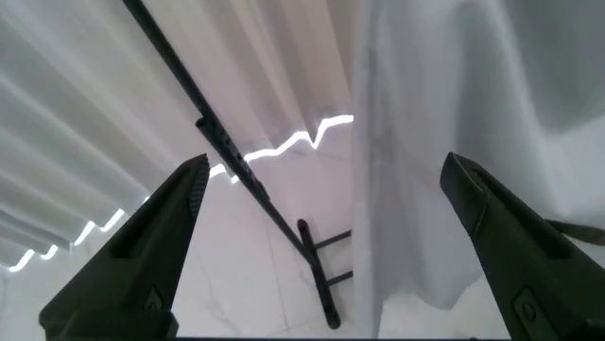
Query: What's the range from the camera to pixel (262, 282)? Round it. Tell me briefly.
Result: Pixel (262, 282) lies at roughly 1.11 metres from the camera.
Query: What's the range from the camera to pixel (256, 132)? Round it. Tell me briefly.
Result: Pixel (256, 132) lies at roughly 1.44 metres from the camera.
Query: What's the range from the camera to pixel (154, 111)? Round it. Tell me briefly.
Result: Pixel (154, 111) lies at roughly 1.23 metres from the camera.
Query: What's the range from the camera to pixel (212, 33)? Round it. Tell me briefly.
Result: Pixel (212, 33) lies at roughly 1.07 metres from the camera.
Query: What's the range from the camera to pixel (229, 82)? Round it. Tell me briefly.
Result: Pixel (229, 82) lies at roughly 1.22 metres from the camera.
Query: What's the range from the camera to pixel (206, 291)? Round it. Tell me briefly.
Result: Pixel (206, 291) lies at roughly 1.15 metres from the camera.
